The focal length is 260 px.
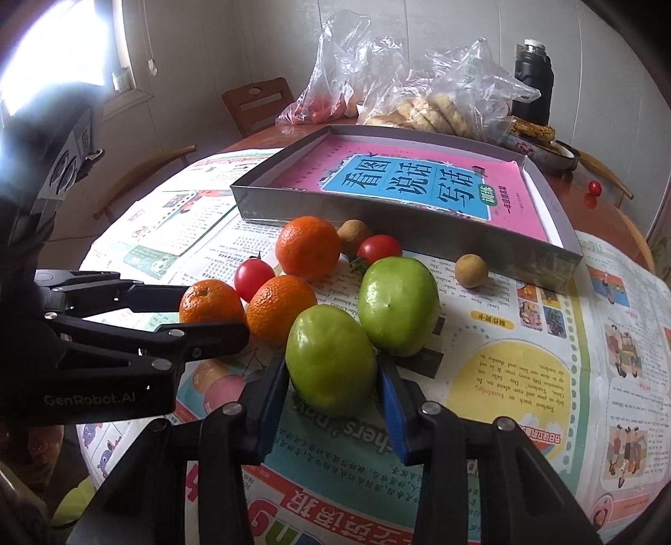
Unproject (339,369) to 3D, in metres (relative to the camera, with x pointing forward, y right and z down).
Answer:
(0.097, 0.003, 0.030)

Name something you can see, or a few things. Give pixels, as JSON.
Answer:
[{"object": "black flask", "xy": [533, 79]}, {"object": "bowl", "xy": [541, 146]}, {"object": "small red fruit", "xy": [594, 188]}]

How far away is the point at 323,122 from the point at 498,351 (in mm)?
597

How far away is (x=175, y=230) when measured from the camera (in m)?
0.25

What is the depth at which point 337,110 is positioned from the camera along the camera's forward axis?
498 millimetres

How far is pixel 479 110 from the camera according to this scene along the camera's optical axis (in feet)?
0.90

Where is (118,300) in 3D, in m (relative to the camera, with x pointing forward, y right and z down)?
(0.119, -0.133, 0.005)

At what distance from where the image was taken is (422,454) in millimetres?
62

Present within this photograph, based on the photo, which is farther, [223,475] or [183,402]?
[183,402]

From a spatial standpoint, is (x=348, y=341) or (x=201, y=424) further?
(x=348, y=341)

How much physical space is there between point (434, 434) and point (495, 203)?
240 mm

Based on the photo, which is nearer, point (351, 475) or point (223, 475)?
point (223, 475)

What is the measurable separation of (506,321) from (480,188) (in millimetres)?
168

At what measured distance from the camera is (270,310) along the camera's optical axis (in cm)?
12.5

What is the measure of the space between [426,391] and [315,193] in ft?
0.50

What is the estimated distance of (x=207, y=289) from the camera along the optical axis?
5.27 inches

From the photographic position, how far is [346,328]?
107mm

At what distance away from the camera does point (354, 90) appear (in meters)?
0.44
